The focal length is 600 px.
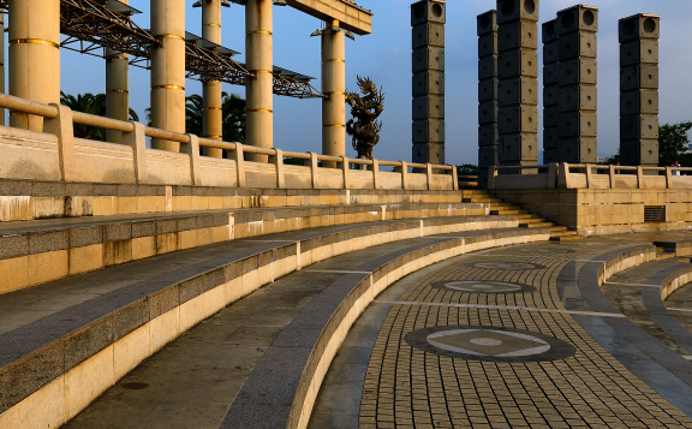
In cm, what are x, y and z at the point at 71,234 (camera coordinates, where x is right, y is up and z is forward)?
(-275, -21, 568)

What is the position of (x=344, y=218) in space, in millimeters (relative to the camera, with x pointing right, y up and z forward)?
(-185, -42, 16480)

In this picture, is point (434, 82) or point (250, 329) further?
point (434, 82)

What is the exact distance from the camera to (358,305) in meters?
8.70

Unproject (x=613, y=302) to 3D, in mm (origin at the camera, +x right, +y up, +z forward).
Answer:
(4645, -1498, 12031)

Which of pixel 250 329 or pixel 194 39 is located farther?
pixel 194 39

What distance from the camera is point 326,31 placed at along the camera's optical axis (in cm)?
2615

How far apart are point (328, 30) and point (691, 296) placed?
16964 millimetres

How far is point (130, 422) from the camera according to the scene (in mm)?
3471

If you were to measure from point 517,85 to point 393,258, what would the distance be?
68.5ft

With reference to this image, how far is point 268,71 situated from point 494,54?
16267mm

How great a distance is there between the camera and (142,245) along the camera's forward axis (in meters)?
7.30

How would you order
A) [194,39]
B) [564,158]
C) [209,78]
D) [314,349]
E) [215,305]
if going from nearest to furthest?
1. [314,349]
2. [215,305]
3. [194,39]
4. [209,78]
5. [564,158]

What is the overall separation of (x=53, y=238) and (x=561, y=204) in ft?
75.6

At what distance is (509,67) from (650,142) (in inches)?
295

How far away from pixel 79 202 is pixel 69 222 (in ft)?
5.25

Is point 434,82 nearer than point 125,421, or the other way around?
point 125,421

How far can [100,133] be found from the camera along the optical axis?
3324 centimetres

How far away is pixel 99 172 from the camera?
30.9 ft

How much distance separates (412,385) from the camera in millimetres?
6049

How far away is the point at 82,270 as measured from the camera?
5970 mm

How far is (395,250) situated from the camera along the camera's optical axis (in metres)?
13.4

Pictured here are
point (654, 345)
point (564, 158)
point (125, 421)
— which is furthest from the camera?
point (564, 158)
